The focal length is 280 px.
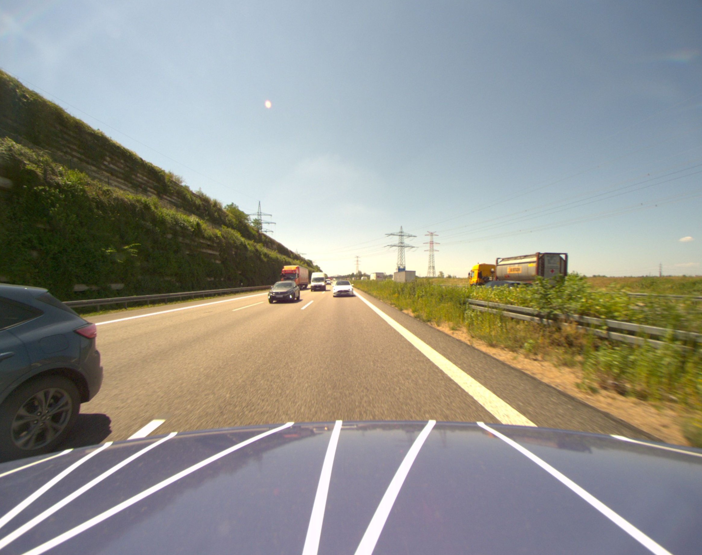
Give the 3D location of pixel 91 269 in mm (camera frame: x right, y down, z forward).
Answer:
(-16927, -508, 17094)

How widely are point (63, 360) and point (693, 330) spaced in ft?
23.7

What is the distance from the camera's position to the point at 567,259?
21.8m

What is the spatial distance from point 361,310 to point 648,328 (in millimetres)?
10702

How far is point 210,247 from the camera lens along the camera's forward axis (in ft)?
118

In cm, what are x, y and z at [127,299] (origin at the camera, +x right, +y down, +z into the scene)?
(-1387, 137, 1633)

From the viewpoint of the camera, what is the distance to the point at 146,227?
925 inches

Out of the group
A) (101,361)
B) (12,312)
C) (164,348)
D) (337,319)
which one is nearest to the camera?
(12,312)

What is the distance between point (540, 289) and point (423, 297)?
8152 millimetres

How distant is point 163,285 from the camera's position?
23969mm

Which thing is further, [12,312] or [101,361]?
[101,361]

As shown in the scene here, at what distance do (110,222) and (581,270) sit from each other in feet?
118

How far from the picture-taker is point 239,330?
9312 mm

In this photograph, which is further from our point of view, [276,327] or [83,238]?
[83,238]

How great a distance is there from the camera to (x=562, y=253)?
2269cm

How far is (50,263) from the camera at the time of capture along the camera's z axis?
1482 centimetres

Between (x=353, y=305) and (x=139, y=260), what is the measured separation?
723 inches

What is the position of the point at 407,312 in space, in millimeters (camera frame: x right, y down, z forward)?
(2652, 1689, 13246)

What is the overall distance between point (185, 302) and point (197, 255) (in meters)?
11.7

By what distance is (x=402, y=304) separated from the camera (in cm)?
1440

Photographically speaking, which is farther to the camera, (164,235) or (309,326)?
(164,235)

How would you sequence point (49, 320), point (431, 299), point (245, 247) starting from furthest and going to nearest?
point (245, 247)
point (431, 299)
point (49, 320)

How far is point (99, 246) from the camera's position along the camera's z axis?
58.6ft
